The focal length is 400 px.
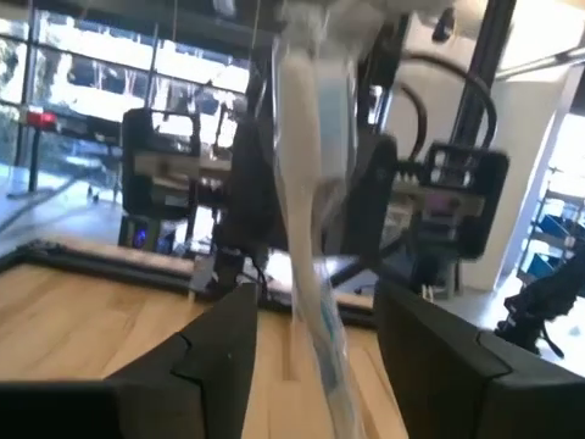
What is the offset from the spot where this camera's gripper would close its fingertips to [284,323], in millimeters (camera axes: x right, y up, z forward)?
(-22, -166, 595)

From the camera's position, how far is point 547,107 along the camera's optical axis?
12.954 ft

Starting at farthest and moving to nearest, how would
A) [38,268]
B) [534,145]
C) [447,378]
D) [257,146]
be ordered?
[534,145]
[38,268]
[257,146]
[447,378]

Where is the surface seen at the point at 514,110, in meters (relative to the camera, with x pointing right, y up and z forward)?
(2.239, 1.101, 4.008)

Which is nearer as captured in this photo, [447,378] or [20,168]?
[447,378]

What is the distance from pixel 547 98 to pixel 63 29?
5031 millimetres

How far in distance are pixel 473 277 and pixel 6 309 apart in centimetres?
432.9

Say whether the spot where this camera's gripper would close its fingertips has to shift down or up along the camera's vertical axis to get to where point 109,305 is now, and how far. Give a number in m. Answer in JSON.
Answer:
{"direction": "down", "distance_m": 0.116}

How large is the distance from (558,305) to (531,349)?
0.105m

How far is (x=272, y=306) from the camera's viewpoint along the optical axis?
73.9 centimetres

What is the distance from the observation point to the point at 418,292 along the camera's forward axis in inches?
29.34

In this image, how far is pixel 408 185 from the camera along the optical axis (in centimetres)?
19.8

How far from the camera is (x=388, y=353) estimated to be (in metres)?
0.095

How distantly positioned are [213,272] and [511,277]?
4.376 metres

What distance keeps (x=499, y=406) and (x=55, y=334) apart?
577mm

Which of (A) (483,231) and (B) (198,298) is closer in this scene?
(A) (483,231)

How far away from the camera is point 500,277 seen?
426.2 cm

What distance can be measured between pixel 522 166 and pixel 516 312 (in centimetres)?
382.1

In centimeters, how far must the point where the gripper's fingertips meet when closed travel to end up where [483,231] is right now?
12.7

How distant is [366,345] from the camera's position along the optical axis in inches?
27.09

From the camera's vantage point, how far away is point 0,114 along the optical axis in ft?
13.651

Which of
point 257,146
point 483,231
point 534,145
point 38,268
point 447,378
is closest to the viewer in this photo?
point 447,378

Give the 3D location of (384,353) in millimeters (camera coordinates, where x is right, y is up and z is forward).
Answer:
(23, -33, 97)

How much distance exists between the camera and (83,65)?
4167 millimetres

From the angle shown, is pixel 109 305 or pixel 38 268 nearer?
pixel 109 305

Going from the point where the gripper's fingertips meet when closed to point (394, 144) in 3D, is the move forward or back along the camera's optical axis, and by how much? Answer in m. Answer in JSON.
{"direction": "forward", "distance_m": 0.070}

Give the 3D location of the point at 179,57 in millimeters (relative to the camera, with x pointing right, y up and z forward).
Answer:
(-1214, 1737, 4216)
